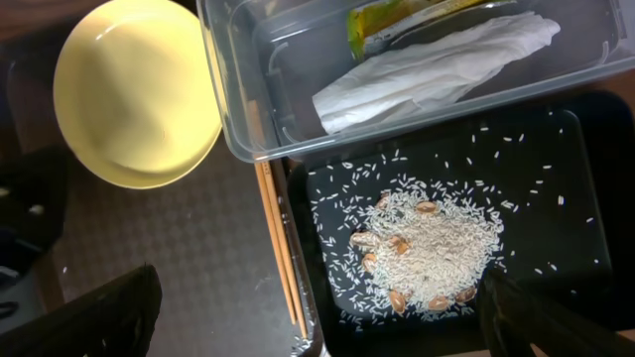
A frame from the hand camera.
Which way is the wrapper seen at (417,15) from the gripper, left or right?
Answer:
right
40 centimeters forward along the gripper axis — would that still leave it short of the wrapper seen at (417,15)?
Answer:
no
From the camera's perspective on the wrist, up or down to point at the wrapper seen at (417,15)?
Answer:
up
